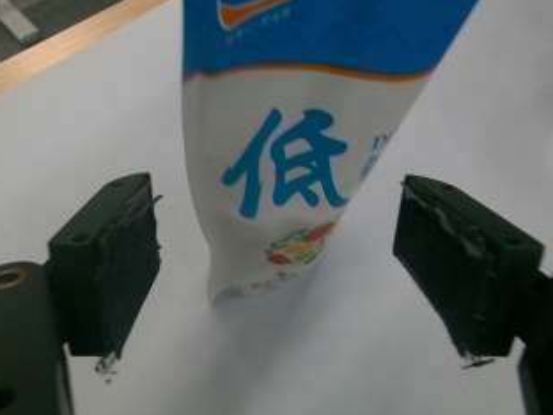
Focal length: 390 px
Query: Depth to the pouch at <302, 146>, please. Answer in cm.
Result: Around 11.1 centimetres.
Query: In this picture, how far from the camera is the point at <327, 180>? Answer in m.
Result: Around 0.122 metres.
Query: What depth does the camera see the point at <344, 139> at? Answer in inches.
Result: Around 4.3 inches.
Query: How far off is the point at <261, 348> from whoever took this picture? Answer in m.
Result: Around 0.196 metres.
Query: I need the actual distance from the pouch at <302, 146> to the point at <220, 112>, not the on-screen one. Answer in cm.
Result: Around 2.6 centimetres.
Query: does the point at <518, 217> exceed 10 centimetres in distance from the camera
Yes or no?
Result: Yes.
